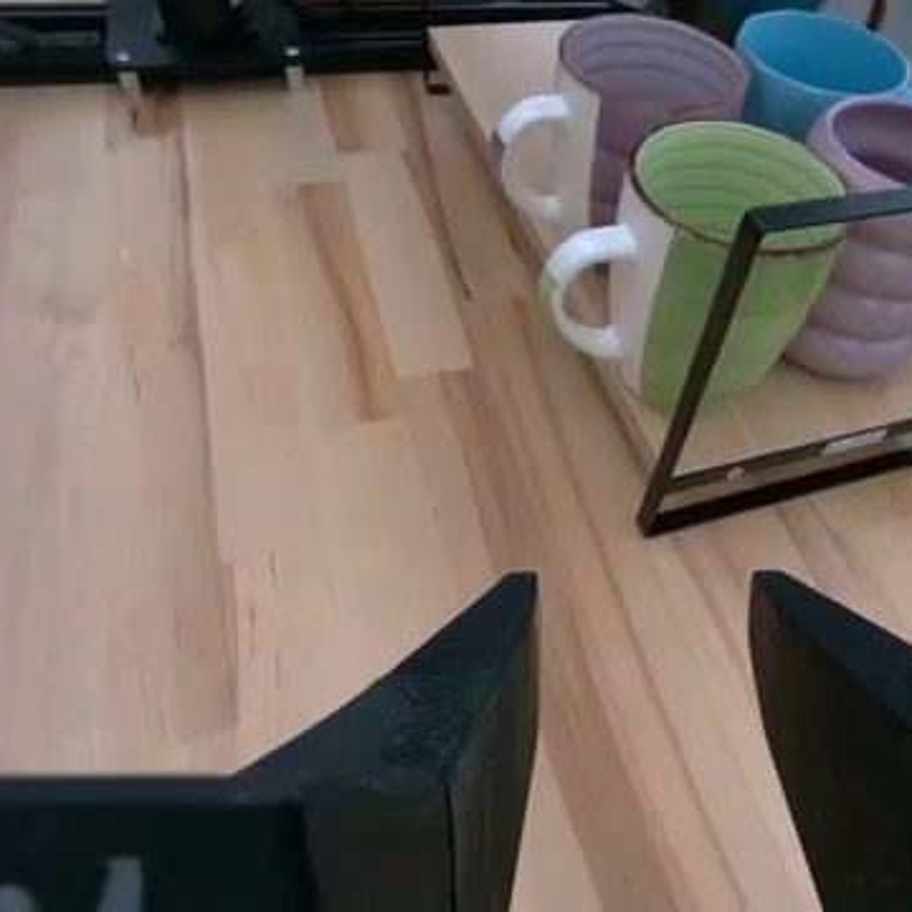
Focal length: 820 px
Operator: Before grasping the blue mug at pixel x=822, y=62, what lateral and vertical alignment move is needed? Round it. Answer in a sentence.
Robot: To face the blue mug at pixel x=822, y=62 head-on, the hand should translate 12 cm right and 10 cm up.
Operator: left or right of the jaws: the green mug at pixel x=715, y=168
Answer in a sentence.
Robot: With respect to the fingers, the green mug at pixel x=715, y=168 is located on the right.
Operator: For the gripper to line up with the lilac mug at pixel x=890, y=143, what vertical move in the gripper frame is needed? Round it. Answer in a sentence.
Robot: In the eye-in-hand camera, the up/down gap between the gripper's aim and the lilac mug at pixel x=890, y=143 is 6 cm up.
